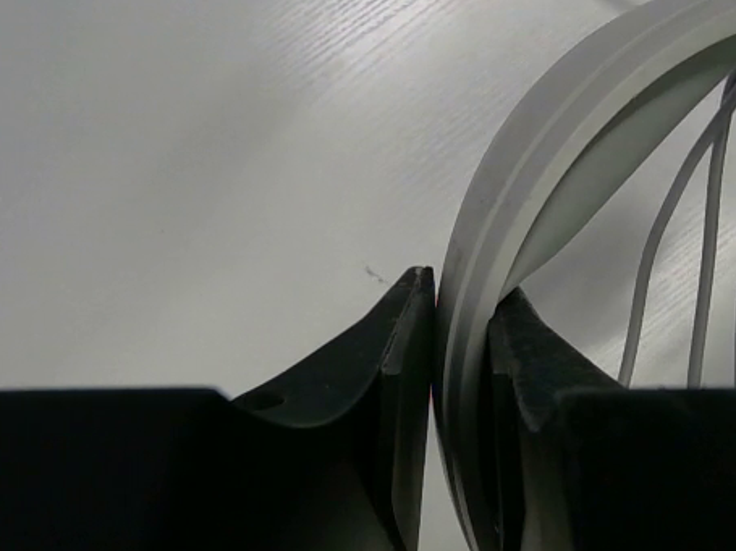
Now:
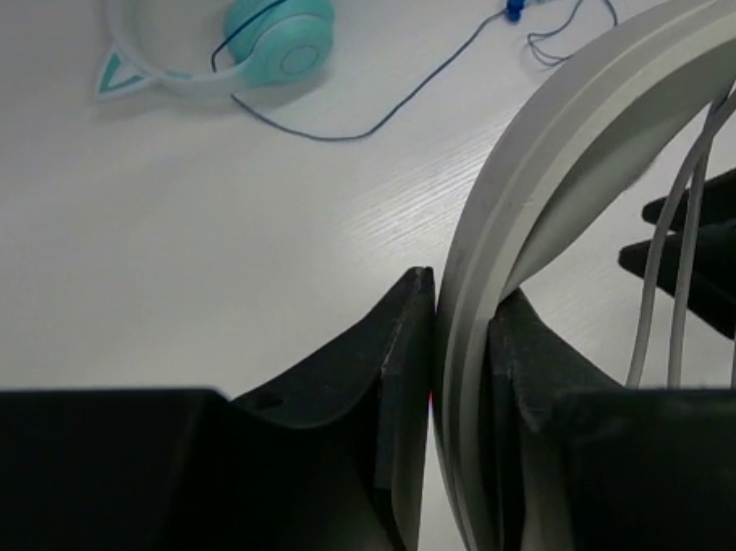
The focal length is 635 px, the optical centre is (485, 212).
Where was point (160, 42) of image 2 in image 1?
out of view
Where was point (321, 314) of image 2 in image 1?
[189, 118]
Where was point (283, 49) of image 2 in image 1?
out of view
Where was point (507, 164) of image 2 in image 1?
moved
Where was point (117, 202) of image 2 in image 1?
out of view
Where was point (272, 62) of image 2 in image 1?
out of view
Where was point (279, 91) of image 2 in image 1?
out of view
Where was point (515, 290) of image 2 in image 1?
on the gripper
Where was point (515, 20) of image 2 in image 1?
out of view
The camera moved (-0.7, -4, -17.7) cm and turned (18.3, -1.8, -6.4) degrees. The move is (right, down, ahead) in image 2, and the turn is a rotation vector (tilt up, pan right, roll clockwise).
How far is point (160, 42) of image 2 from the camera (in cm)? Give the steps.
Match in image 1: out of view, so can't triangulate
Estimated depth ≈ 52.8 cm
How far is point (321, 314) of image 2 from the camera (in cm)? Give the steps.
Match in image 1: (189, 118)
Lens distortion: small
With the camera's turn undone = (189, 118) rotated by (-18.3, 1.8, 6.4) degrees = (215, 291)
Disparity in x = 215 - 321 = -106 px
Pixels from centre = 215 - 485 = -270 px
Depth = (focal length × move right - pixels from centre × move ahead) / disparity = (635 × (-0.7) - (-270) × (-17.7)) / (-106) = (-444.5 - 4779) / (-106) = -5223.5 / (-106) = 49.3 cm
